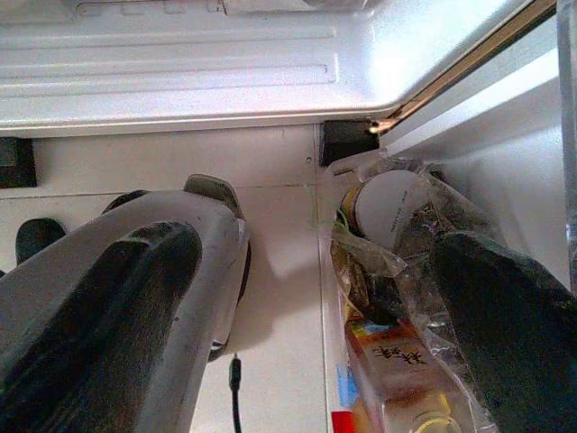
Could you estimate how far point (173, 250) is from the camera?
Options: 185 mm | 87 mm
87 mm
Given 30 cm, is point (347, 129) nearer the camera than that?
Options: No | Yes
No
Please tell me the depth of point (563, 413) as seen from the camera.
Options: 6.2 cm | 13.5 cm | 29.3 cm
6.2 cm
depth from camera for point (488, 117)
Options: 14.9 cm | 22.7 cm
22.7 cm
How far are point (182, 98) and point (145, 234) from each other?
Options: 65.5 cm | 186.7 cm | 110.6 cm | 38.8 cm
38.8 cm
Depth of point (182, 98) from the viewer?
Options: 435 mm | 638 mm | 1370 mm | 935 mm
435 mm
